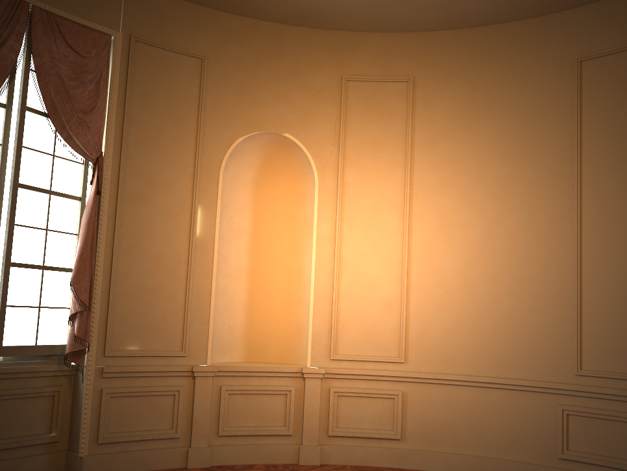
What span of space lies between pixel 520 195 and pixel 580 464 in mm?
2386

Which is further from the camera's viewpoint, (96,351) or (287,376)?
(287,376)

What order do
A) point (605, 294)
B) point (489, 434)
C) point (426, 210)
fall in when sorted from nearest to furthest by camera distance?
point (605, 294) → point (489, 434) → point (426, 210)

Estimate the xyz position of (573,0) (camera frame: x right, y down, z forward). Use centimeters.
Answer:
(232, -209, 511)

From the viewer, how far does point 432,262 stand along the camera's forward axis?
5466 millimetres

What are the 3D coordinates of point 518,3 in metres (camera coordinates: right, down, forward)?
(1.86, -2.10, 5.21)

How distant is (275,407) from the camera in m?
5.37

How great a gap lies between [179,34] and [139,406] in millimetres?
3380

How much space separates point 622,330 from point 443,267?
1625mm

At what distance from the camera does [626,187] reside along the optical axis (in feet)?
15.4

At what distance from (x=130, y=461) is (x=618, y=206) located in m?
4.64

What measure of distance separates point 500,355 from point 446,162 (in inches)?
74.9

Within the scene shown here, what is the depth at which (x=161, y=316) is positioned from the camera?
5.16 meters

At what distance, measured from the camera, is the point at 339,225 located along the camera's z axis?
18.5ft

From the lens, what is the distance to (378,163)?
5.71m

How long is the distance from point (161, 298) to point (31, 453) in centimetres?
157

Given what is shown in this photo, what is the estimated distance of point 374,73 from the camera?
5.84 metres

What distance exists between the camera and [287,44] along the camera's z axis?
585 cm

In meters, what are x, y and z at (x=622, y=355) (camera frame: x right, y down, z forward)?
(2.52, 0.97, 4.53)

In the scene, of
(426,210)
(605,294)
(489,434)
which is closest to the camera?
(605,294)

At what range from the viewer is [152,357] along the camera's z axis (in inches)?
200

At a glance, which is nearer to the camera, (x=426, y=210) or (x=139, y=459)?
(x=139, y=459)

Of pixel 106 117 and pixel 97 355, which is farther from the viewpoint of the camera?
pixel 106 117
